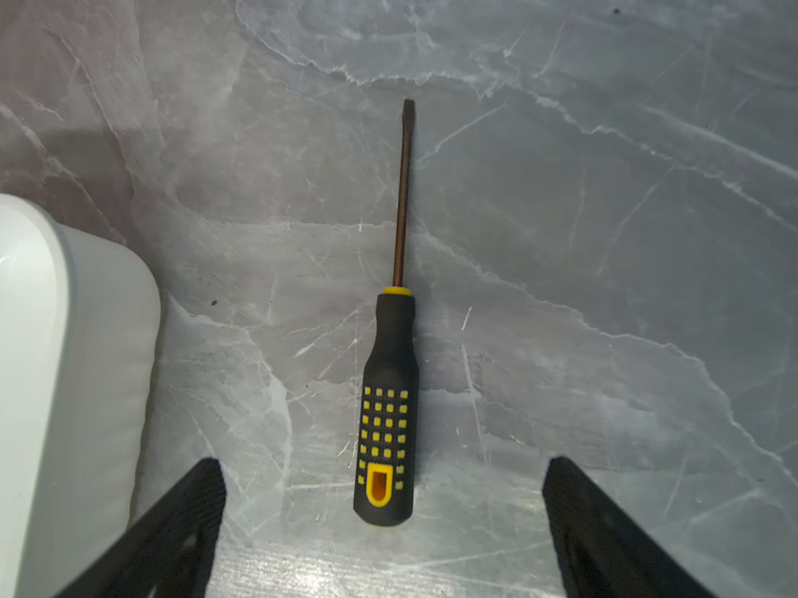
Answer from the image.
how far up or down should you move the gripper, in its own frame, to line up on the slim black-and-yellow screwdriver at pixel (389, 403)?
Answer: 0.032m down.
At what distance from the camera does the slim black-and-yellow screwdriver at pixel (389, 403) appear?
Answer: 0.158m.
